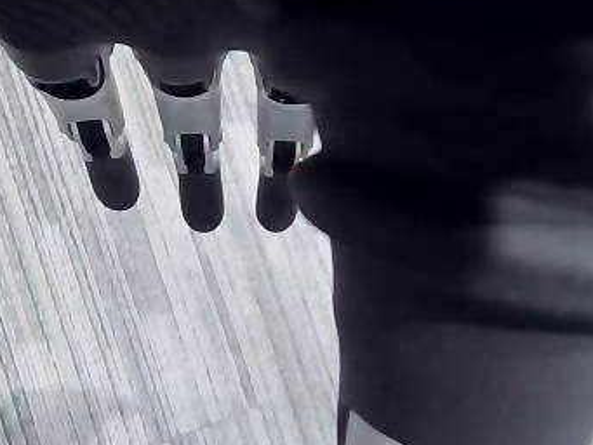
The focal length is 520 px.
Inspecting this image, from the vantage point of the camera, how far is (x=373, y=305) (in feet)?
0.205

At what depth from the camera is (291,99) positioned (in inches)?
5.34

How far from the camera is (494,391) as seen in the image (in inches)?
2.31

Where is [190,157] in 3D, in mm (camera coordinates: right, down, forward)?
(-34, -20, 172)

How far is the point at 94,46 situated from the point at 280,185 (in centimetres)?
7.2

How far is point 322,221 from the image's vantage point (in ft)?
0.213

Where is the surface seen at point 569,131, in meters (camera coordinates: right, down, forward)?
(0.025, -0.008, 0.050)

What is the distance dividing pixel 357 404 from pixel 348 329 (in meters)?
0.011

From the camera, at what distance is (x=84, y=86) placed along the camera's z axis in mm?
134

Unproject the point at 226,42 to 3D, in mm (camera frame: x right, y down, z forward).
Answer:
(-11, -27, 87)

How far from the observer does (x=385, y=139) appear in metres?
0.058

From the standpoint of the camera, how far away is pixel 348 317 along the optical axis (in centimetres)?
6.7

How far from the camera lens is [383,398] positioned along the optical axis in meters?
0.065

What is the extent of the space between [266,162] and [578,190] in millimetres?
114

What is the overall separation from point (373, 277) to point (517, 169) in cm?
1.9

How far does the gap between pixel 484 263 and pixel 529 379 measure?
0.017 meters

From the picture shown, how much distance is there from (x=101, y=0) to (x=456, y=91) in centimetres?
5.5

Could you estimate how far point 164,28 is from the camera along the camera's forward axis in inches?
3.32
